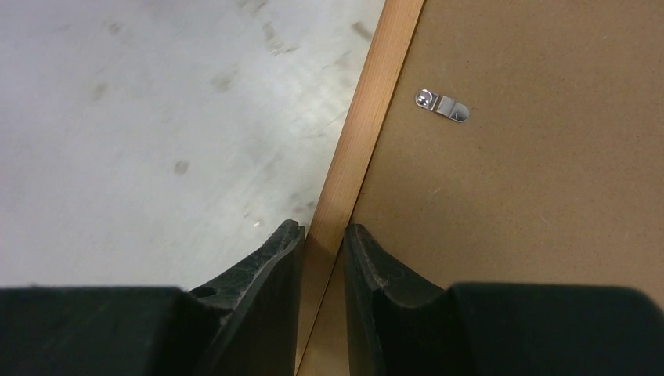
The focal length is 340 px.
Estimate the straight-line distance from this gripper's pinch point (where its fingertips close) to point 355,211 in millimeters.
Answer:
17

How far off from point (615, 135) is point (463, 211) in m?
0.07

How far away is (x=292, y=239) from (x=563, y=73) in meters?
0.13

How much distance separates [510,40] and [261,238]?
0.14 meters

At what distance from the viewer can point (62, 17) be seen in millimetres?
170

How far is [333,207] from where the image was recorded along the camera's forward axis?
14.3cm

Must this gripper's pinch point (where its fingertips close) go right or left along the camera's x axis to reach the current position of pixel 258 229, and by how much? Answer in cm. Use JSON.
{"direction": "left", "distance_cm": 3.2}

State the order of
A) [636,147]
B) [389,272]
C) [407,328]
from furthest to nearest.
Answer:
[636,147] → [389,272] → [407,328]

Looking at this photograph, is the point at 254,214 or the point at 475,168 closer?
the point at 475,168

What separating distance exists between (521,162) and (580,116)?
3.0cm

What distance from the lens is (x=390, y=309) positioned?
0.04 metres

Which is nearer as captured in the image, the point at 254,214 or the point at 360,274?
the point at 360,274

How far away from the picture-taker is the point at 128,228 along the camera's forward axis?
173 millimetres

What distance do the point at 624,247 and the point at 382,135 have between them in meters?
0.11

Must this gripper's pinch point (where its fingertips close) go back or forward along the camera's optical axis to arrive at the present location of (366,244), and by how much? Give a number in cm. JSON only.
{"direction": "back", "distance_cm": 3.7}

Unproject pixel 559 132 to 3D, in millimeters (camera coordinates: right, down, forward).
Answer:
(95, -23, 139)

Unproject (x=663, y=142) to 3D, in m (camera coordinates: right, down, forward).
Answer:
(0.136, -0.018, 0.137)

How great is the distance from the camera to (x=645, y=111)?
13.6 cm

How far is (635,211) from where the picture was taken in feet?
0.46

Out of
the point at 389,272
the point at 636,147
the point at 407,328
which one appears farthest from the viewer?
the point at 636,147

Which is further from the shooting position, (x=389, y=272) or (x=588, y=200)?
(x=588, y=200)

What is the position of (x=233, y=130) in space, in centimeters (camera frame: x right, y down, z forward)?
(-4.6, -2.8, 16.5)

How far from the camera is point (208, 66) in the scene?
0.540 feet

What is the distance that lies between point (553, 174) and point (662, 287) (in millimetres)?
66

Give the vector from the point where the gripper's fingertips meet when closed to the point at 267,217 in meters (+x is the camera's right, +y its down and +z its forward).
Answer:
(-0.027, -0.004, 0.016)

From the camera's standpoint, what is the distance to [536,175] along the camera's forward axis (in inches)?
5.55

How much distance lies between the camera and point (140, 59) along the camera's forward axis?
16.7cm
